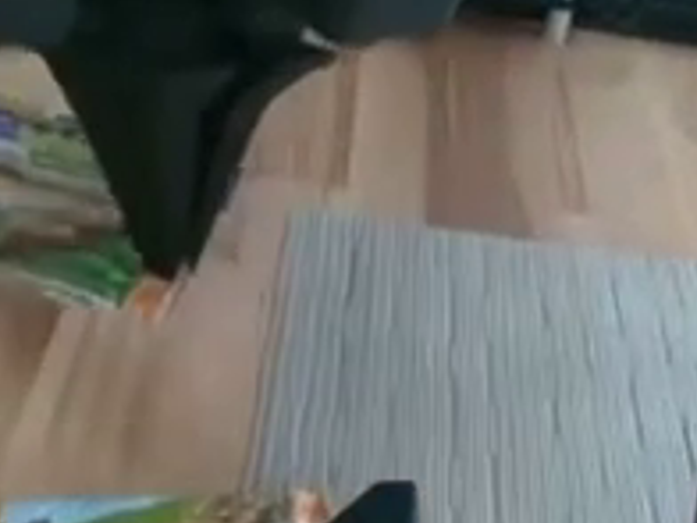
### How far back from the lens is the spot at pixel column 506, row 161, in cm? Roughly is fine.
49 centimetres

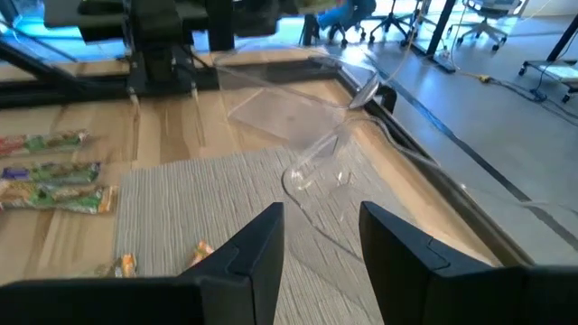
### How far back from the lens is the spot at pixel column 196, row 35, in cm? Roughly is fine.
83 centimetres

